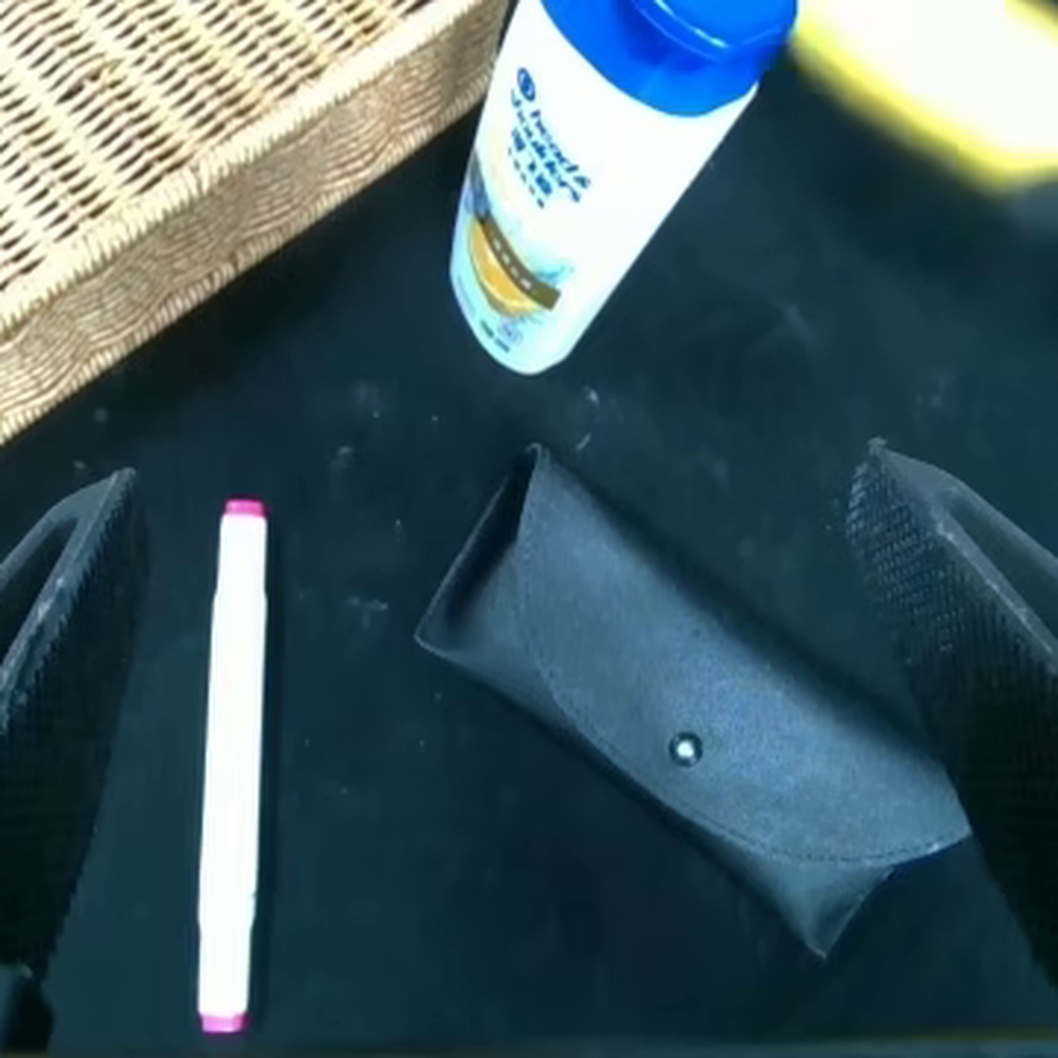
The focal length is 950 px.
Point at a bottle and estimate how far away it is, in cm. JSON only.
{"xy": [627, 74], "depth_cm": 18.0}
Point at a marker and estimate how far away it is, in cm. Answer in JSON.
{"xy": [236, 692], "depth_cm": 28.5}
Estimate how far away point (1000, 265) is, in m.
0.353
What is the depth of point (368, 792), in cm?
29.1
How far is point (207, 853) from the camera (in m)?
0.276
